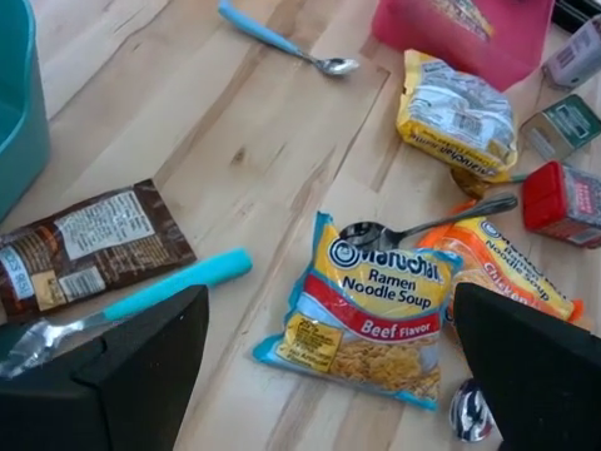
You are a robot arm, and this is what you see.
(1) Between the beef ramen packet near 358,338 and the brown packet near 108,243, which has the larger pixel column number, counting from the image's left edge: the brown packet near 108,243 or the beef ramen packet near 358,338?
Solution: the beef ramen packet
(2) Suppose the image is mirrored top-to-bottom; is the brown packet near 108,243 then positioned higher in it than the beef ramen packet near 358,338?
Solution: no
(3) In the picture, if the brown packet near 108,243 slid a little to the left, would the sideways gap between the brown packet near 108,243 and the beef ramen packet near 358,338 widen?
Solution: yes
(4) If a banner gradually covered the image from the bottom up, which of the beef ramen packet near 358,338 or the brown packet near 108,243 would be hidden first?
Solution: the beef ramen packet
